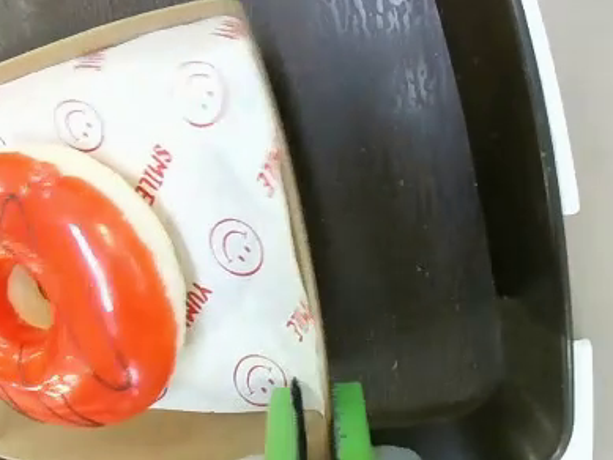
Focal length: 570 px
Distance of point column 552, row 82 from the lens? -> 0.328 metres.
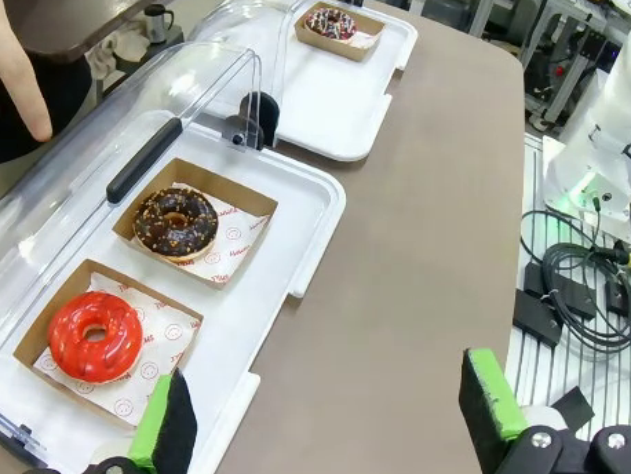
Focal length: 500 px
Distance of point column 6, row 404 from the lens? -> 0.392 metres.
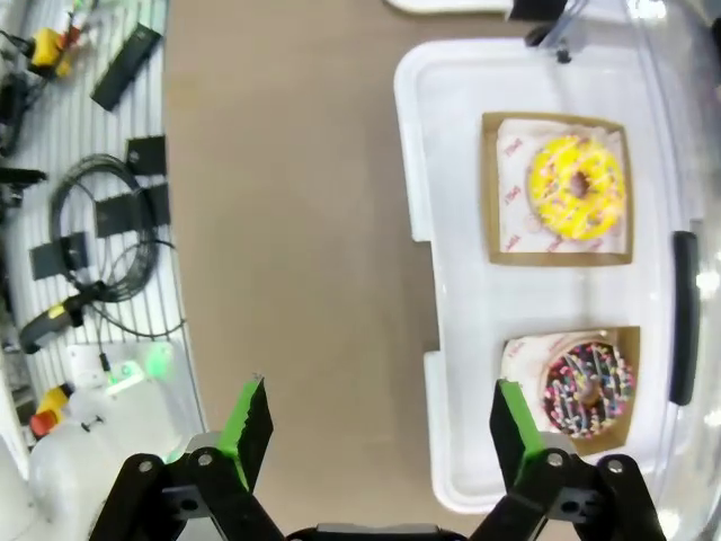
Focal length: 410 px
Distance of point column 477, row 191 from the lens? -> 0.351 metres.
